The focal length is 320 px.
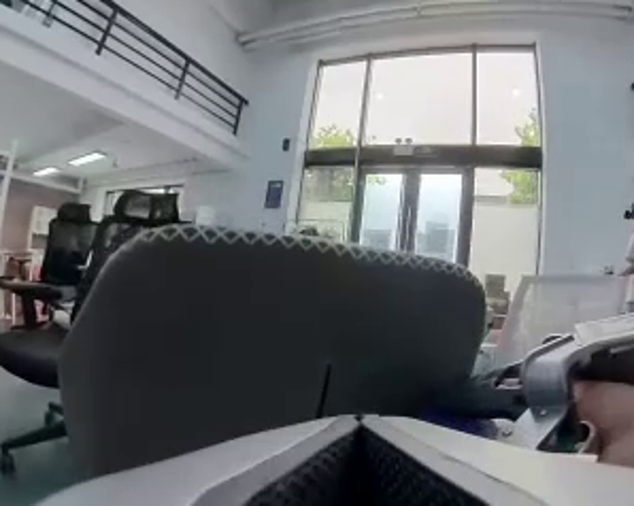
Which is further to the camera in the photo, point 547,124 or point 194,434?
point 547,124

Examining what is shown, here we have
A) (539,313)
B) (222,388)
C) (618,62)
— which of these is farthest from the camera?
(618,62)

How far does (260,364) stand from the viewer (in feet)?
0.721

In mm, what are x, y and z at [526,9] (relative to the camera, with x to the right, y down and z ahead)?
(2938, -3590, 3418)

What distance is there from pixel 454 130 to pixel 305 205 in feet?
8.495

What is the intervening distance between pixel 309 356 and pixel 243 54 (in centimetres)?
654.2

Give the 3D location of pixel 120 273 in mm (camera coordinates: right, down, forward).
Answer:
(-123, 12, 187)

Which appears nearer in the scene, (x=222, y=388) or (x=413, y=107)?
(x=222, y=388)

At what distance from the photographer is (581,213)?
327.7 cm

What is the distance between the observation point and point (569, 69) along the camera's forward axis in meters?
3.361

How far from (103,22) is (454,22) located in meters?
4.930

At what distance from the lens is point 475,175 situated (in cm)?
417.0

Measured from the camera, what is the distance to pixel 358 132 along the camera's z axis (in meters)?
4.921

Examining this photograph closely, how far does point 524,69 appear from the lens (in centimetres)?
387.7

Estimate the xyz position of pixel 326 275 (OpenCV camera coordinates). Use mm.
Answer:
(6, 15, 220)

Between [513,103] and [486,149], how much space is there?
2.884 feet

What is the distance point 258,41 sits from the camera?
17.096 ft

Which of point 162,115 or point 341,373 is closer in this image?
point 341,373

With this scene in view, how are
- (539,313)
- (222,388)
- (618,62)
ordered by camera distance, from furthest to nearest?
(618,62) → (539,313) → (222,388)

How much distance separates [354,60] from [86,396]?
19.709ft

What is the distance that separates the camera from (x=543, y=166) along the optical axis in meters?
3.537

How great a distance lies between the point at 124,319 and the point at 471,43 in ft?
19.054

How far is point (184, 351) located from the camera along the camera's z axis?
0.672 feet
